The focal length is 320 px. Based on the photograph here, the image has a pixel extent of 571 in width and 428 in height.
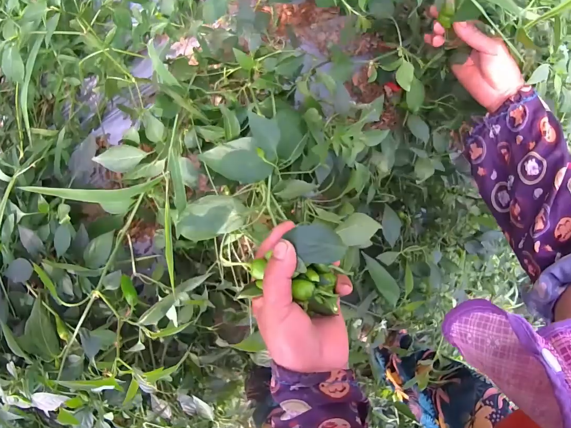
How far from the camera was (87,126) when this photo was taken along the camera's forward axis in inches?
20.33

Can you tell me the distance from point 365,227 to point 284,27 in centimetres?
47.3

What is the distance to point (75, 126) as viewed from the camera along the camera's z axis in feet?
1.628

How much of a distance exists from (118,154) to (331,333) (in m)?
0.273

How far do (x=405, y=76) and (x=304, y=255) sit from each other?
217 mm

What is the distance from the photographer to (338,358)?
26.1 cm

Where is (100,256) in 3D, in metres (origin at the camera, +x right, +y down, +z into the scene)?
(-0.200, 0.047, 0.303)

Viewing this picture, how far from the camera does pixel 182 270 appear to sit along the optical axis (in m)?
0.560

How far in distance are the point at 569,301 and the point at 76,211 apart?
2.400 feet

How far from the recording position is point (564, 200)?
0.774 feet

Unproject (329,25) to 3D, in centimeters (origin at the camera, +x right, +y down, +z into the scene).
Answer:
(8.0, -39.4, 58.7)

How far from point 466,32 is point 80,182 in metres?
0.658

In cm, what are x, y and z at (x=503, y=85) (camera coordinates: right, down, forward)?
(24.3, -14.7, 28.4)

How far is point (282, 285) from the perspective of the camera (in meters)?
0.251

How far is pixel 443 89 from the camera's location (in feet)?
1.275

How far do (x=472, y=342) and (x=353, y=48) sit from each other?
660 millimetres

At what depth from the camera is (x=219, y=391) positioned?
57.9cm

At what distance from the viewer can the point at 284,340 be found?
9.82 inches
